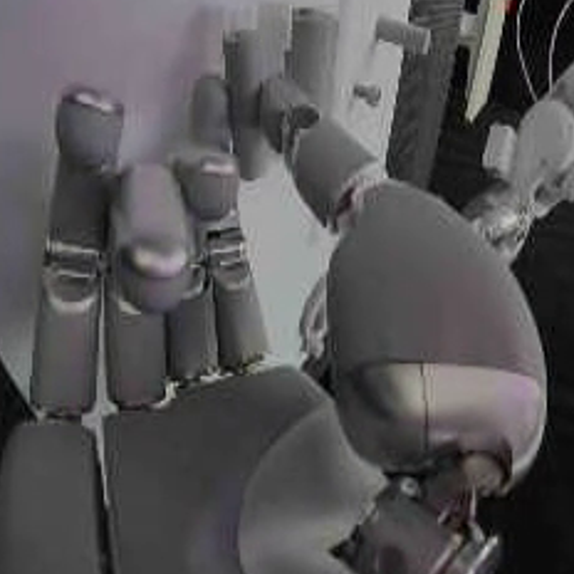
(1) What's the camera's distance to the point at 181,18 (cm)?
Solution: roughly 10.4 cm
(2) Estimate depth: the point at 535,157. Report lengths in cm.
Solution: roughly 33.2 cm
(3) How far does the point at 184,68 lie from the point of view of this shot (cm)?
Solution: roughly 11.6 cm
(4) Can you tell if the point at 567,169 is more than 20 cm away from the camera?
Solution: yep
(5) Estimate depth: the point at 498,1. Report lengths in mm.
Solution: roughly 959 mm
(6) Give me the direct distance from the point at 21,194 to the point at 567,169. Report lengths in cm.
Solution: roughly 48.5 cm
